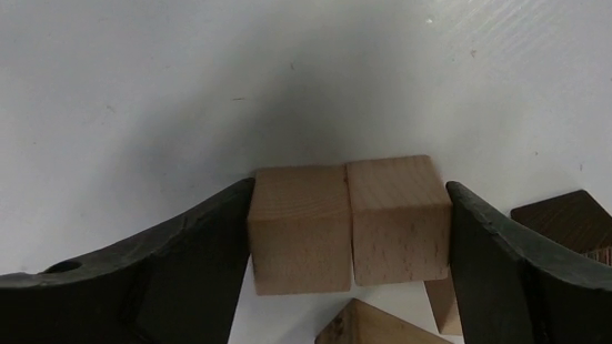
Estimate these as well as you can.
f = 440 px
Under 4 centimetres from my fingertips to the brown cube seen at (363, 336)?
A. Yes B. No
B. No
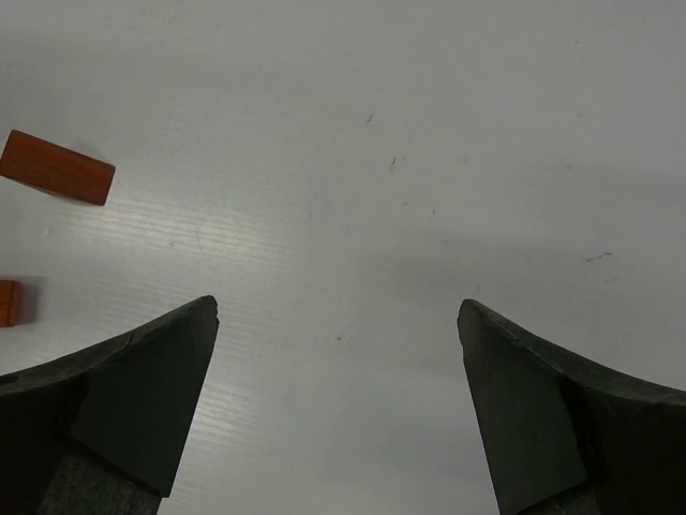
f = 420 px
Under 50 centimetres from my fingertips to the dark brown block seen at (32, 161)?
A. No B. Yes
B. Yes
